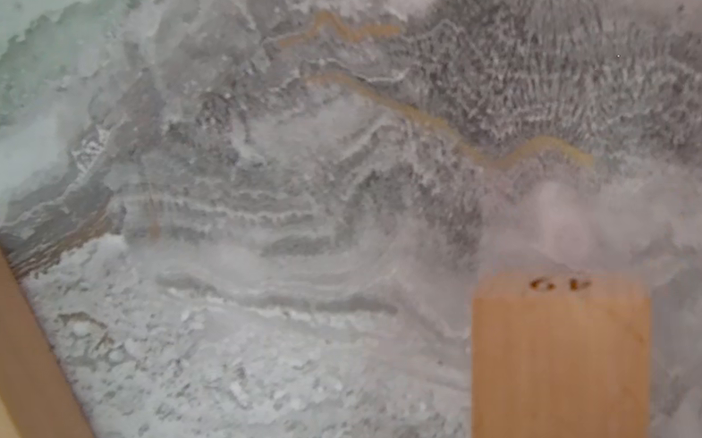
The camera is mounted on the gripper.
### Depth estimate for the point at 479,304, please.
I'd say 8 cm.

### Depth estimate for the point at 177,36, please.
I'd say 15 cm.

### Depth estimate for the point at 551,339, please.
I'd say 8 cm.

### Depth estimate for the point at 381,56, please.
I'd say 13 cm.

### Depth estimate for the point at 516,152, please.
I'd say 11 cm.

